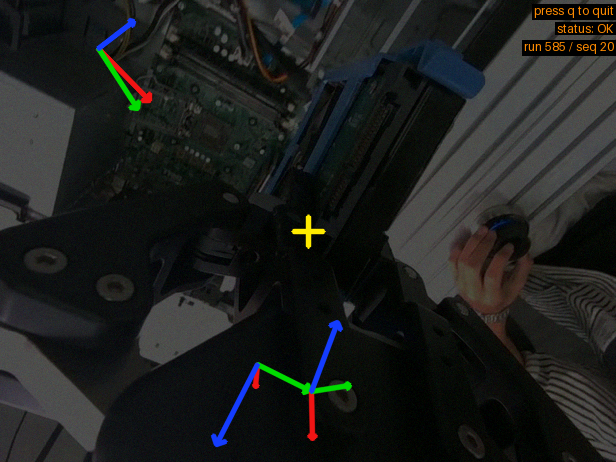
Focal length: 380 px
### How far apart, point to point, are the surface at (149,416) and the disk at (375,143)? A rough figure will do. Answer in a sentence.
Taking depth into account, the surface at (149,416) and the disk at (375,143) are 9 centimetres apart.

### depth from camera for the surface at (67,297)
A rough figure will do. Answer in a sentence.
The surface at (67,297) has a depth from the camera of 6 centimetres.

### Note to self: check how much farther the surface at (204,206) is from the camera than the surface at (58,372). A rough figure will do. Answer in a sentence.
Depth-wise, the surface at (204,206) exceeds the surface at (58,372) by 4 centimetres.

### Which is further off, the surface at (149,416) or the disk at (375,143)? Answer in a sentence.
Of the surface at (149,416) and the disk at (375,143), the one farther from the camera is the disk at (375,143).

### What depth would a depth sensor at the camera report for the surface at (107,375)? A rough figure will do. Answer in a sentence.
The image puts the surface at (107,375) at a depth of 6 centimetres.

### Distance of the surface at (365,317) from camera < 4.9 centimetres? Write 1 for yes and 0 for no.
0

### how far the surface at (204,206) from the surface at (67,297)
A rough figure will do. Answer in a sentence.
distance from the surface at (204,206) to the surface at (67,297) is roughly 4 centimetres

